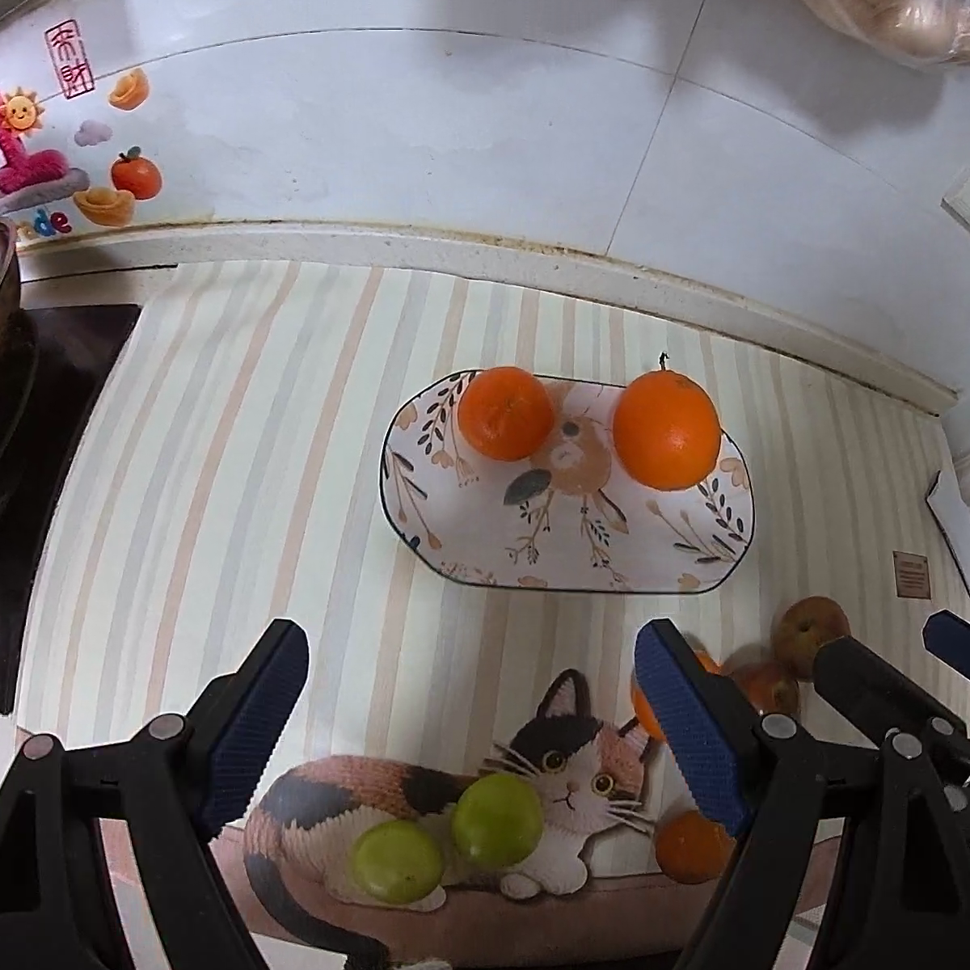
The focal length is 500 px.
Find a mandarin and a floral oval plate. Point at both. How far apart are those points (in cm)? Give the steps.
Mandarin: pixel (507, 414), depth ≈ 31.4 cm
Floral oval plate: pixel (628, 555), depth ≈ 33.8 cm
Offset in the image plane ≈ 13.0 cm
Depth offset = 33.8 - 31.4 = 2.4 cm
Distance = √(offset in the image plane² + depth offset²) = √(13.0² + 2.4²) = 13.2 cm
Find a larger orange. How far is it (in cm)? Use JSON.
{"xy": [666, 430], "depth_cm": 30.1}
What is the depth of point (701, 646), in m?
0.32
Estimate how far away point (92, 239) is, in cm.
38.0
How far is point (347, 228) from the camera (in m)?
0.39
